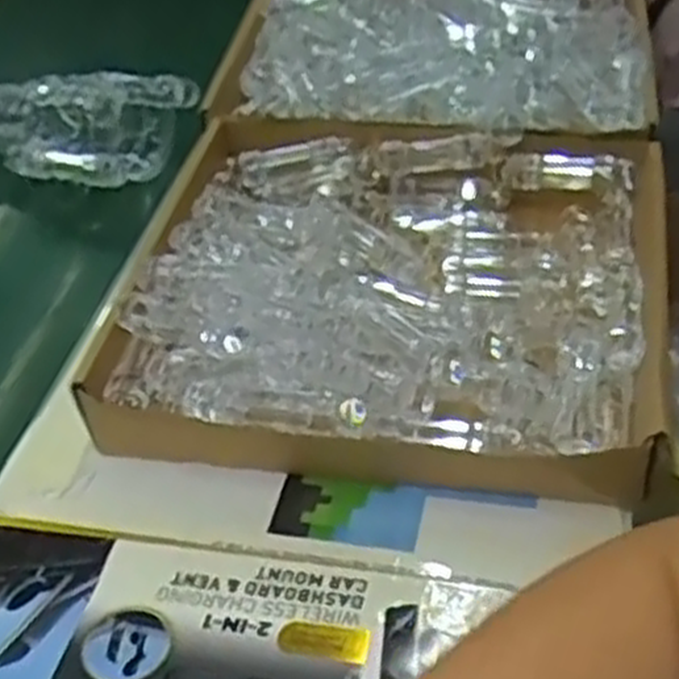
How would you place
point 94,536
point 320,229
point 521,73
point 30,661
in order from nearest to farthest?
point 30,661 < point 94,536 < point 320,229 < point 521,73

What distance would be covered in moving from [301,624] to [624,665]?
0.565ft

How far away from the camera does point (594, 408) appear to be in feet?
1.780

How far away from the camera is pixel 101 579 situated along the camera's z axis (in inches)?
19.56

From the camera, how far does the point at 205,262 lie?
0.567 m

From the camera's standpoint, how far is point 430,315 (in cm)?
57.5

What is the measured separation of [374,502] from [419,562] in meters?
0.044

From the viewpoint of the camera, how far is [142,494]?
540 mm

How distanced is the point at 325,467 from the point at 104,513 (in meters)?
0.121

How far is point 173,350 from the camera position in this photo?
1.724ft

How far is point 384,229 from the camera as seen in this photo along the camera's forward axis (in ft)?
2.119

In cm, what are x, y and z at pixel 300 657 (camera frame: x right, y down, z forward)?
(-1.8, 14.7, 45.4)

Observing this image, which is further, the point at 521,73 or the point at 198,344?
the point at 521,73

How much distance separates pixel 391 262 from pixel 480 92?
0.146m

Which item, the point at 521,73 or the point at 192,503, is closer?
the point at 192,503

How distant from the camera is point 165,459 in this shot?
0.542m

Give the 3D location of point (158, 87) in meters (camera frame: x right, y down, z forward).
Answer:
(-0.139, -0.194, 0.777)

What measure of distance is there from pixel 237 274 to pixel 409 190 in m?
0.172

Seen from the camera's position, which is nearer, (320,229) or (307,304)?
(307,304)

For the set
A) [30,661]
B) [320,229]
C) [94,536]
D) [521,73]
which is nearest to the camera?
[30,661]

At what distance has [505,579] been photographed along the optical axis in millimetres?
475

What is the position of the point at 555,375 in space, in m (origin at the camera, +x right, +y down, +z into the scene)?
(0.121, 0.020, 0.545)

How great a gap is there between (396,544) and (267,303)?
0.472 ft
